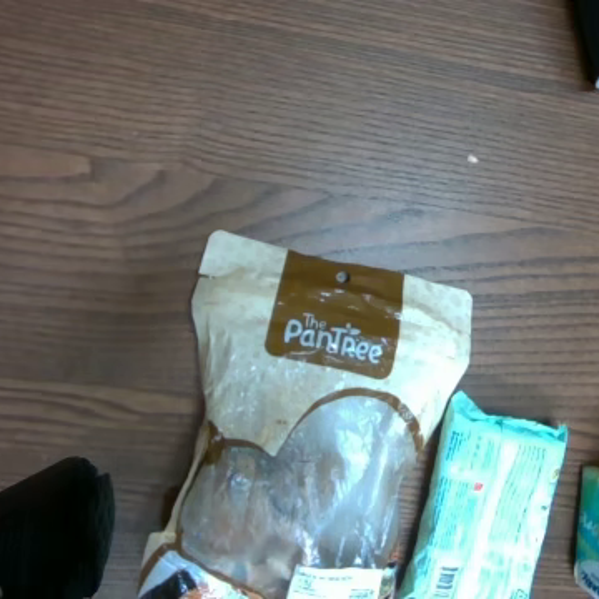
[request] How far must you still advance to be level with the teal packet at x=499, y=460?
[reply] That'd be 16.3 centimetres.
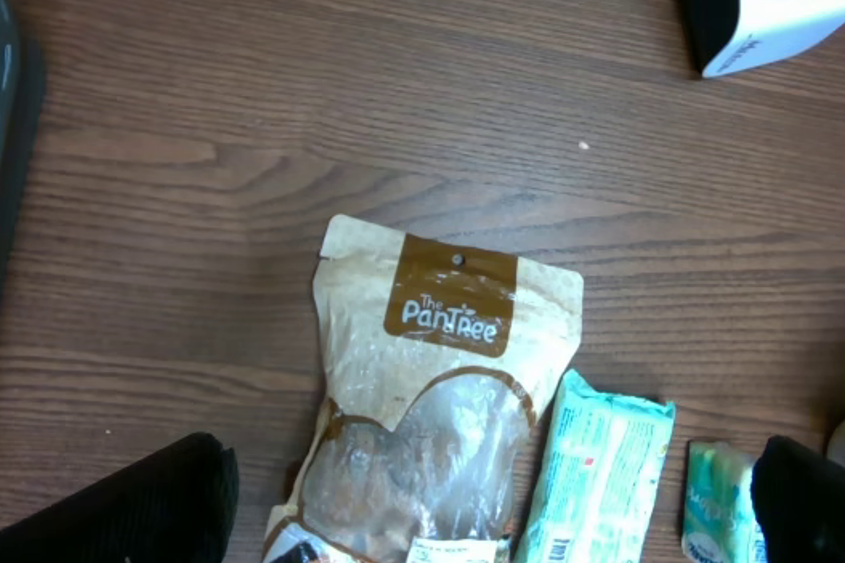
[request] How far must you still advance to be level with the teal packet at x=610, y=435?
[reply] That'd be 16.3 centimetres.
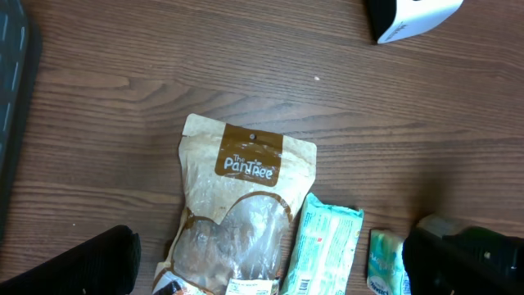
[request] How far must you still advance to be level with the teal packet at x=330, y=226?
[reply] That'd be 16.3 centimetres.
